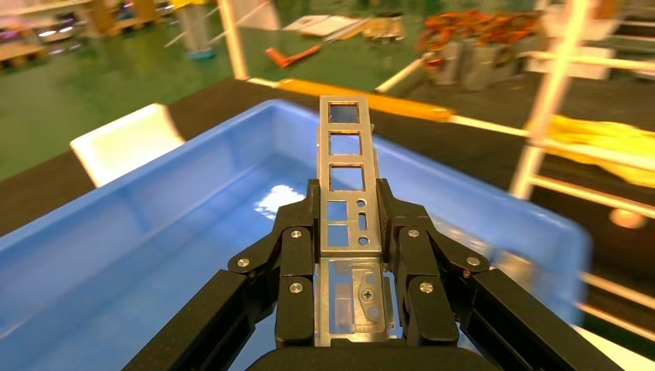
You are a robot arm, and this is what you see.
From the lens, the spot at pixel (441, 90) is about 115.0 centimetres away.
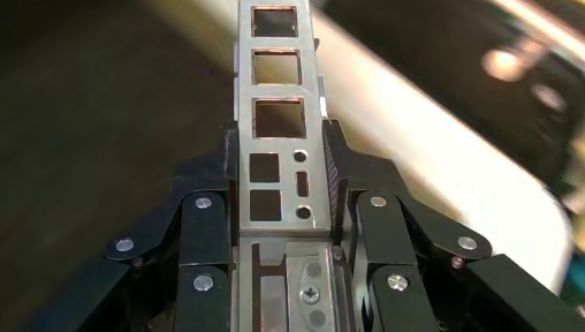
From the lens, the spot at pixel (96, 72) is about 35.8 centimetres away.
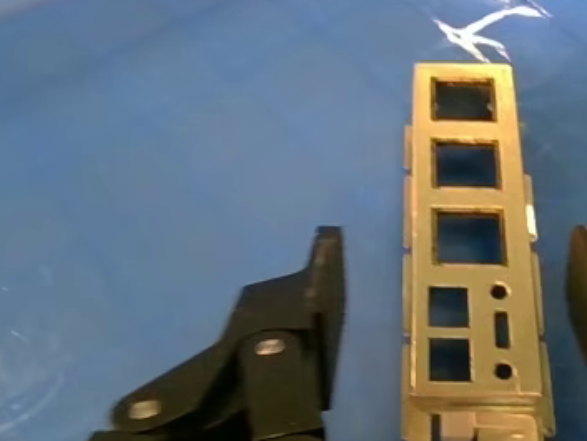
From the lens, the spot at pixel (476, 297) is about 14.8 centimetres away.
